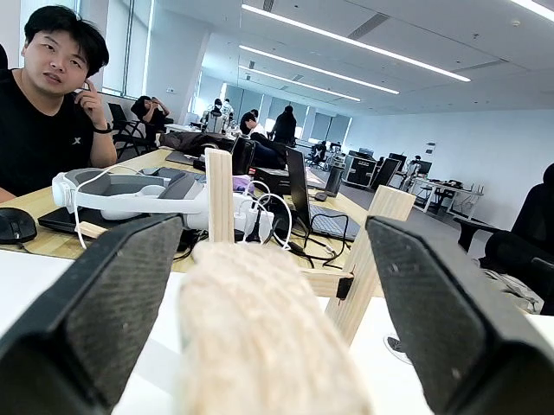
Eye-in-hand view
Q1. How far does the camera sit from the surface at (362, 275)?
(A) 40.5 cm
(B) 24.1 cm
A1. B

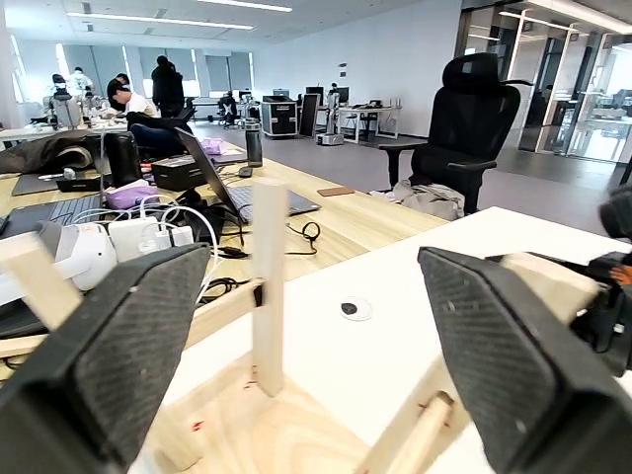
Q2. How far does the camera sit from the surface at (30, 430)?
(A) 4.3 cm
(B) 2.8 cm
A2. A

